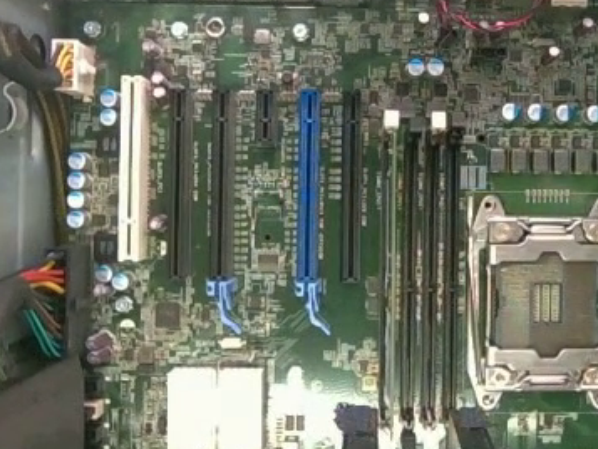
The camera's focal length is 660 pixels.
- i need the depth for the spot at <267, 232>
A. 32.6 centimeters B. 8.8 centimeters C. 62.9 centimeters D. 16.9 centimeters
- A. 32.6 centimeters
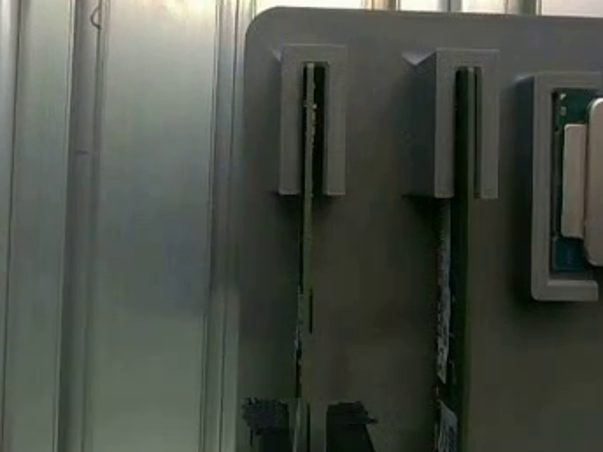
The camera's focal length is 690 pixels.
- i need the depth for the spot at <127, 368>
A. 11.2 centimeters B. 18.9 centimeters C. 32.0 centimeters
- B. 18.9 centimeters
